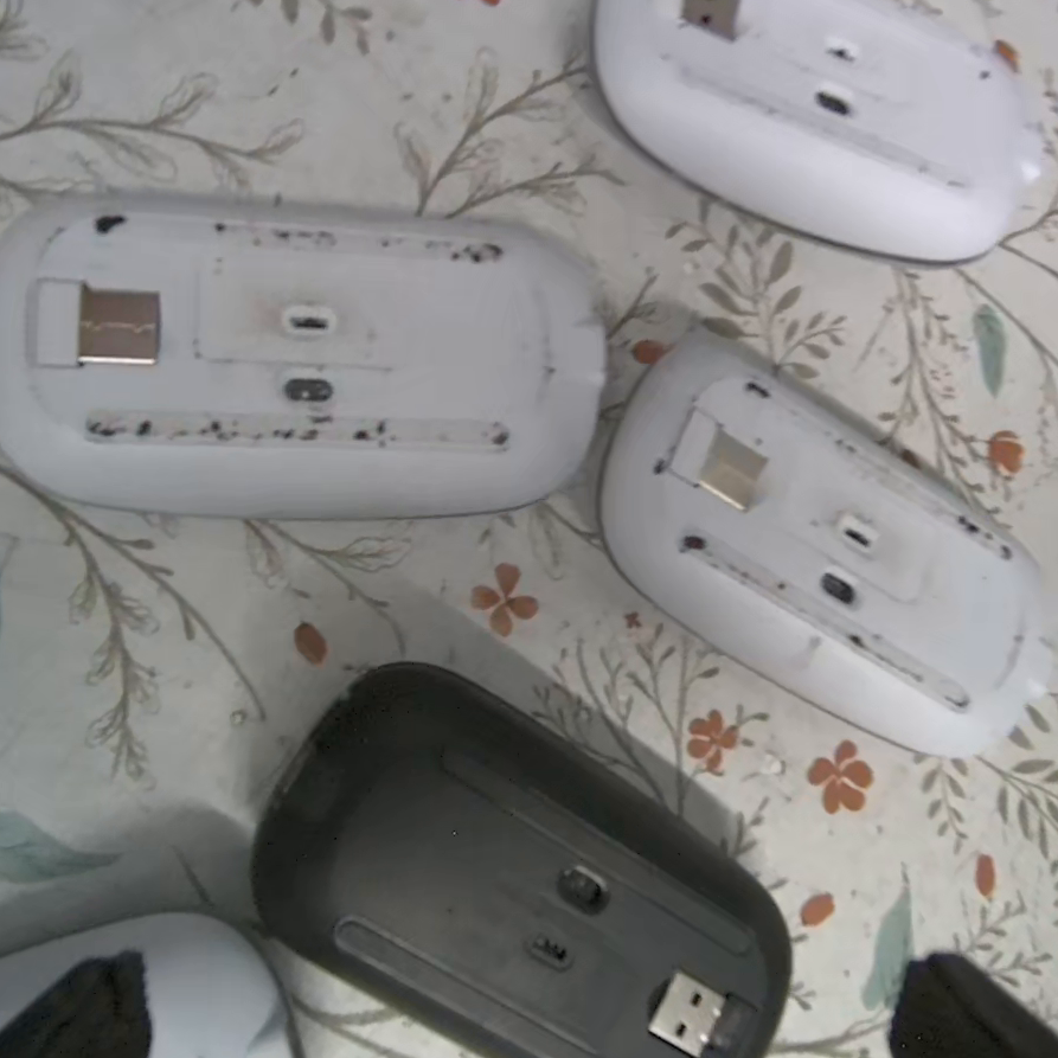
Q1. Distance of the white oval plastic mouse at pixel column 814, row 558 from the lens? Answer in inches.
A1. 6.6 inches.

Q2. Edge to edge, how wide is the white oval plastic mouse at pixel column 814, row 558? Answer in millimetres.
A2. 54 millimetres.

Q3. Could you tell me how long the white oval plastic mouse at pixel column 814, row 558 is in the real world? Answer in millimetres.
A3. 108 millimetres.

